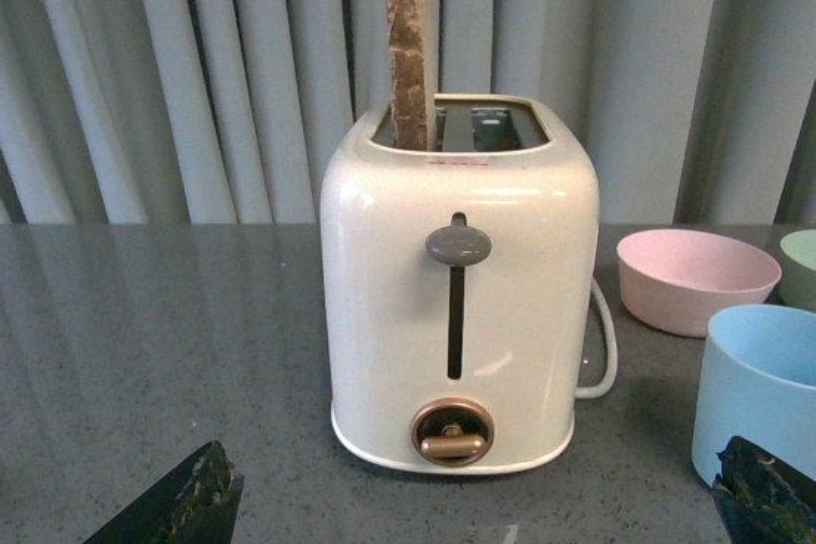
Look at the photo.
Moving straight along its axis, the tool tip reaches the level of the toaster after 4.9 inches.
